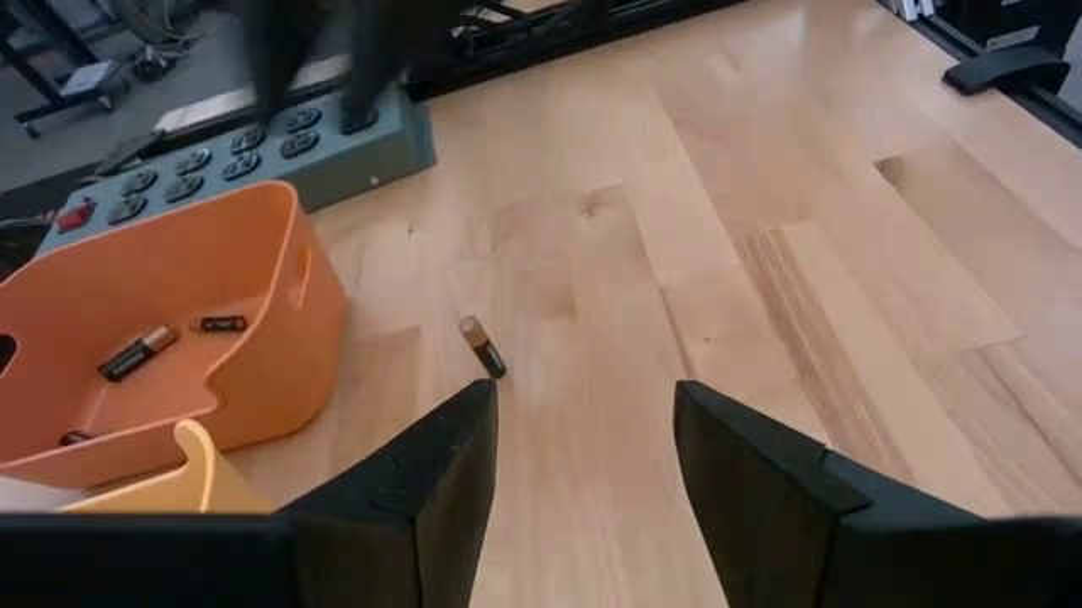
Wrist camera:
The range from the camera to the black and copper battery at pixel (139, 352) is 36 cm.
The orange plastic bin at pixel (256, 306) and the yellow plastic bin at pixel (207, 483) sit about 20 cm from each other.
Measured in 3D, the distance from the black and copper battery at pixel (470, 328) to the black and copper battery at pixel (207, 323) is 22 cm.
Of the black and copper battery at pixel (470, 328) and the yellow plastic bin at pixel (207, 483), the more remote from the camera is the black and copper battery.
